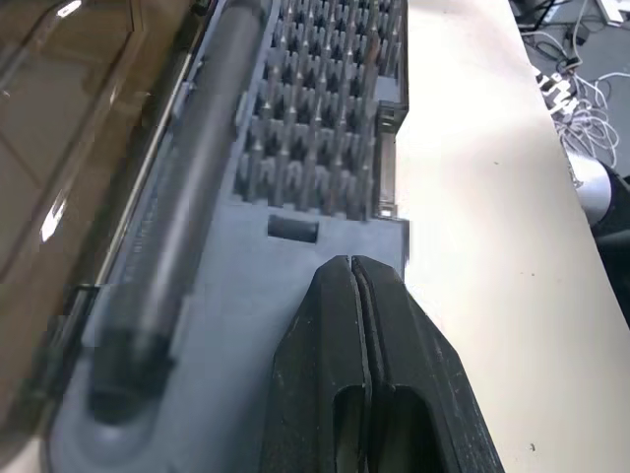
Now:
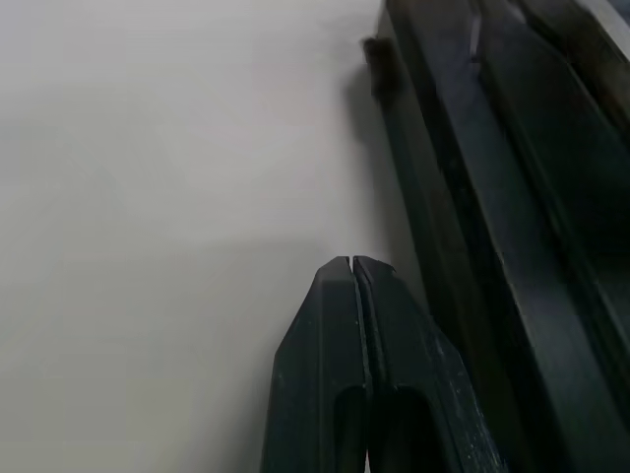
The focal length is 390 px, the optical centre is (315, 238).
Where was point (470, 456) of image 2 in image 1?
on the gripper
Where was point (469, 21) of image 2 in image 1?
out of view
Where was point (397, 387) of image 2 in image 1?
on the gripper
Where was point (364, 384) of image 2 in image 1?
on the gripper
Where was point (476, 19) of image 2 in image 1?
out of view
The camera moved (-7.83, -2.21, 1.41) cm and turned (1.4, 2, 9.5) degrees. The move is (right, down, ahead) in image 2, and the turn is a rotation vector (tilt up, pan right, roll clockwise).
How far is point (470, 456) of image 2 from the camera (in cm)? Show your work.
Match in image 1: it moves with the camera, so can't triangulate
Depth by eye ≈ 5.1 cm
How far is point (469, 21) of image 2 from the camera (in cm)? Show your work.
Match in image 1: out of view, so can't triangulate
Depth by eye ≈ 11.3 cm
